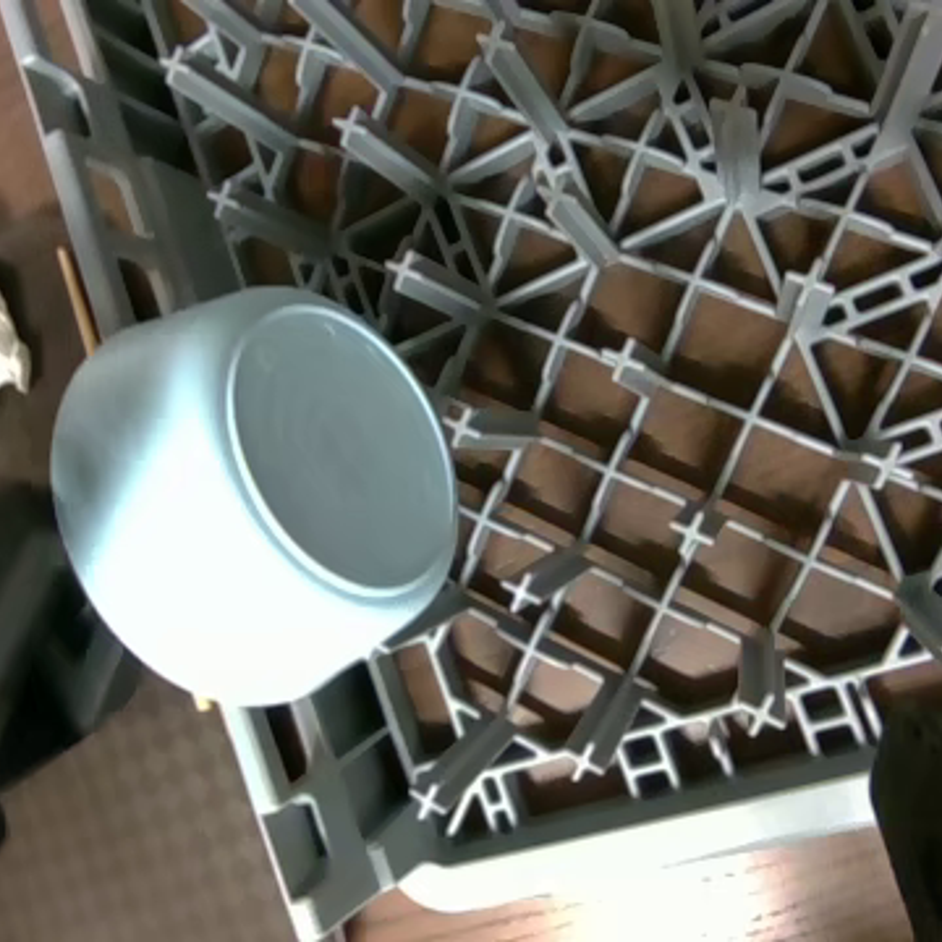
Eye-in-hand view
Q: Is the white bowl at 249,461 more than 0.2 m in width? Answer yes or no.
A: no
